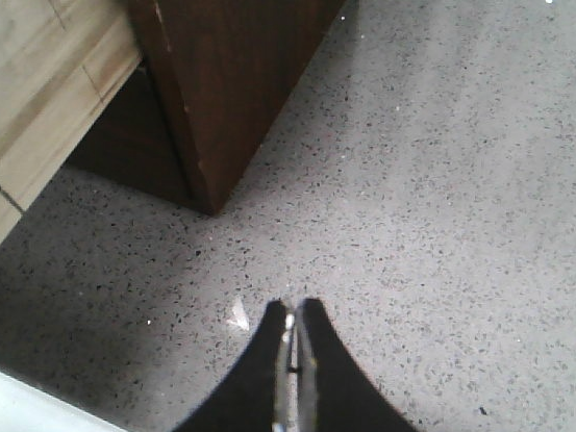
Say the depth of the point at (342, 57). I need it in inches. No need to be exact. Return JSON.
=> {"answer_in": 14}
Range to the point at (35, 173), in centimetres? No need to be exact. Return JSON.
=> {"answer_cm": 17}
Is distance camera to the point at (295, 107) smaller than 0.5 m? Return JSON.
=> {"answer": true}
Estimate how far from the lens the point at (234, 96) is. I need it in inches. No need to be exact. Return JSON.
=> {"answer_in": 10}
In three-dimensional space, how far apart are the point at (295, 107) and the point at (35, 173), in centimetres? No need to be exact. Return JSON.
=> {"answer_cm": 20}
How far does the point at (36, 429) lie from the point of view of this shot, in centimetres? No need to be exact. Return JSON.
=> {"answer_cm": 24}
